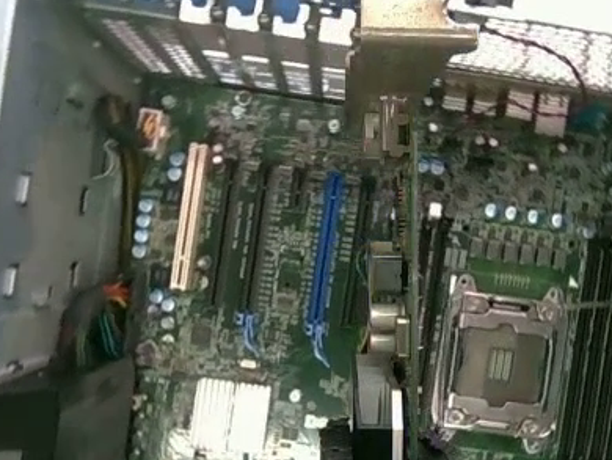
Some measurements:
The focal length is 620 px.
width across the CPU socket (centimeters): 7.7
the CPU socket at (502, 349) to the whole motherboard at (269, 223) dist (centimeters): 16.0
